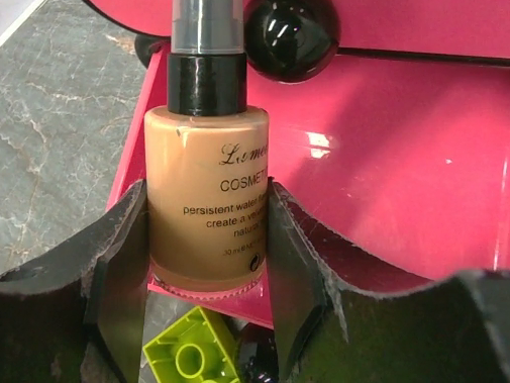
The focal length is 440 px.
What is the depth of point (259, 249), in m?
0.13
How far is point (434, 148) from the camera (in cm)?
18.0
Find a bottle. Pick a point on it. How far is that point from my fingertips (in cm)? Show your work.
Where the fingertips would meet: at (209, 191), depth: about 15.0 cm
Bottle: at (205, 130), depth: about 11.2 cm
Ahead = object depth - fingertip depth = 11.2 - 15.0 = -3.8 cm
Right of the fingertips: about -0.1 cm
Down from the fingertips: about -2.0 cm
Total distance = sqrt(ahead^2 + right^2 + down^2) = sqrt((-3.8)^2 + (-0.1)^2 + (-2.0)^2) = 4.3 cm
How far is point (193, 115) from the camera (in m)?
0.12
